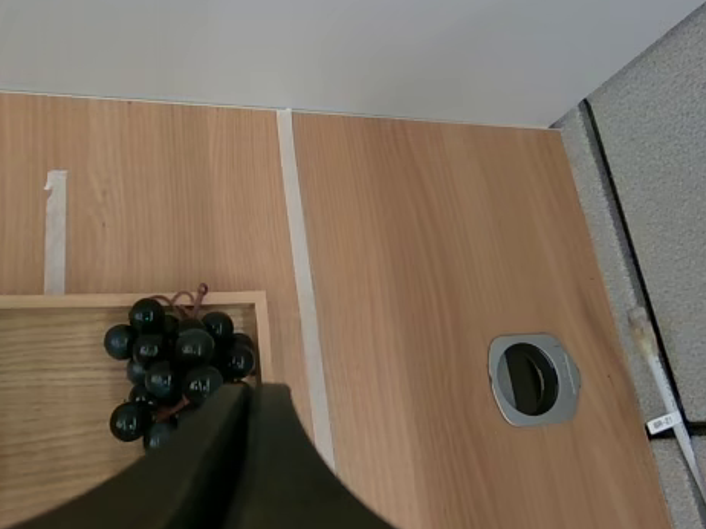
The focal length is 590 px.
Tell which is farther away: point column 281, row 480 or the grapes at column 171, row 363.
grapes at column 171, row 363
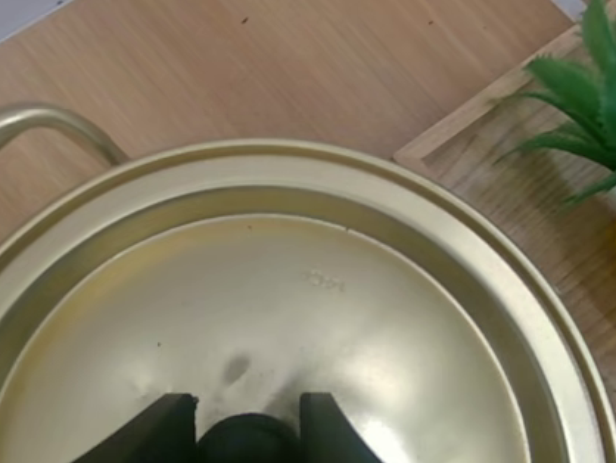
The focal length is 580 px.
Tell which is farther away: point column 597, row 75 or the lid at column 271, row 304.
point column 597, row 75
